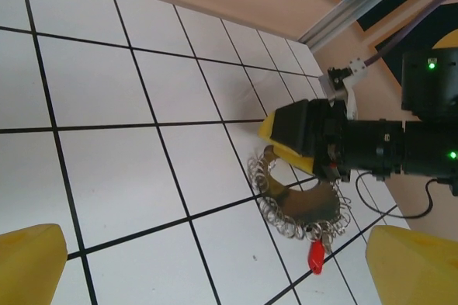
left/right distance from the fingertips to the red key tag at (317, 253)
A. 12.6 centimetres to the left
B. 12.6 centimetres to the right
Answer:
B
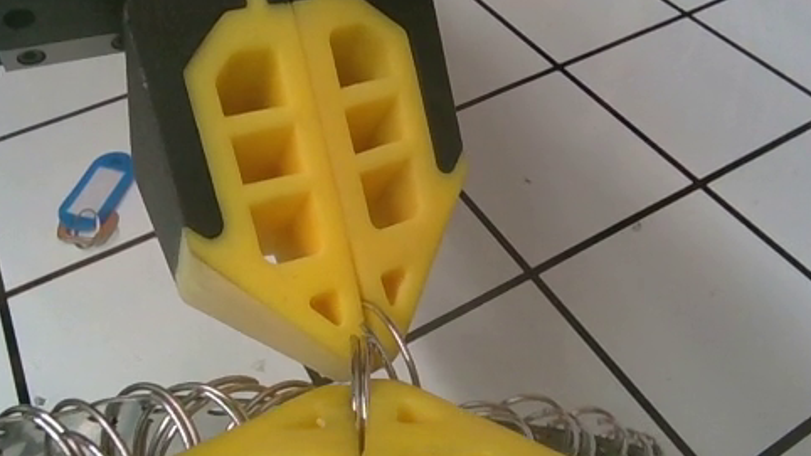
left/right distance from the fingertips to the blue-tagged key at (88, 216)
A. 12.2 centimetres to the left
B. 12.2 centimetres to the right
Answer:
A
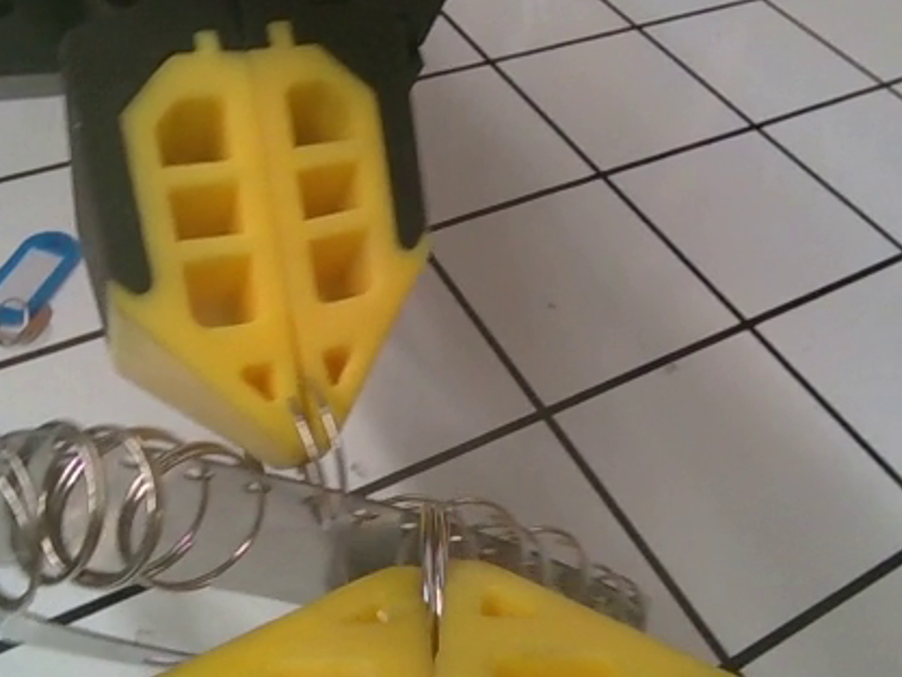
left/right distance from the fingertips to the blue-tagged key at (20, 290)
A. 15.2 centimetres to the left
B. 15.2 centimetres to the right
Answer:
A
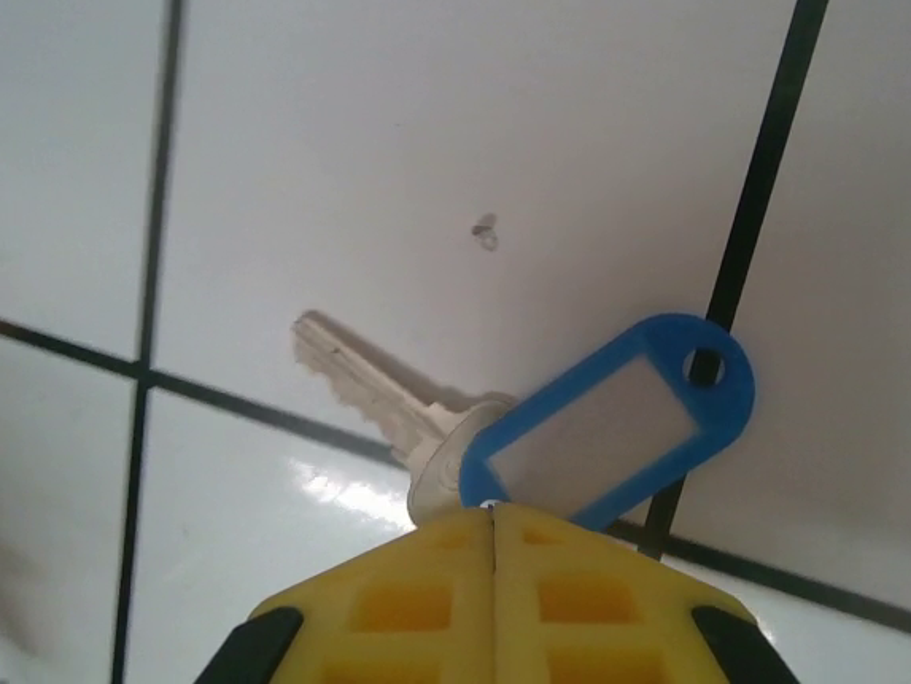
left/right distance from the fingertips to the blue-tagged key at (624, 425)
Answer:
2.0 centimetres to the right.
